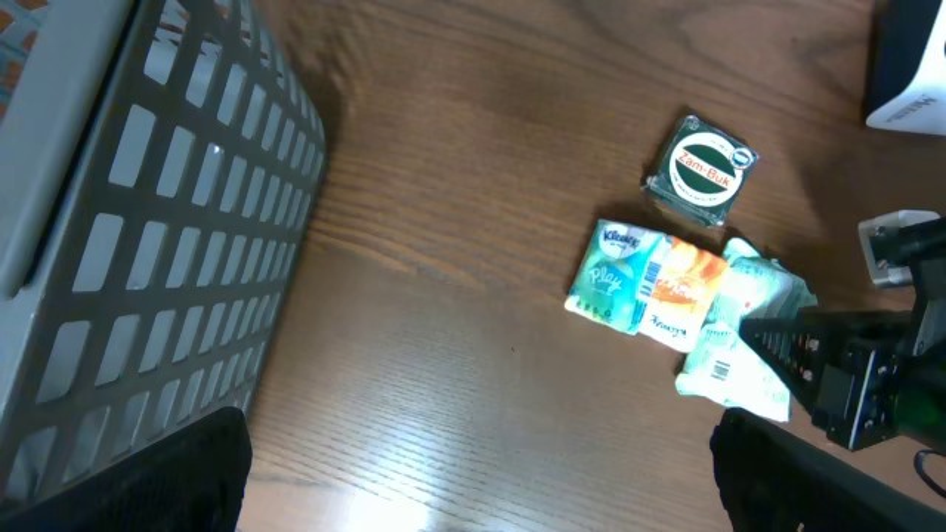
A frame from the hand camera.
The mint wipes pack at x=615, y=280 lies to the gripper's right.
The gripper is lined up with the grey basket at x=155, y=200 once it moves 12 centimetres left and 2 centimetres up.
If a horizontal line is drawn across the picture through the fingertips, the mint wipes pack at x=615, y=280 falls above it.
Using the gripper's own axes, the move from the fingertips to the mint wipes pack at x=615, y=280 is 10 centimetres right, 9 centimetres down and 23 centimetres forward.
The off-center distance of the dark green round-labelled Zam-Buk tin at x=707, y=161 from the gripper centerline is 17 centimetres right.
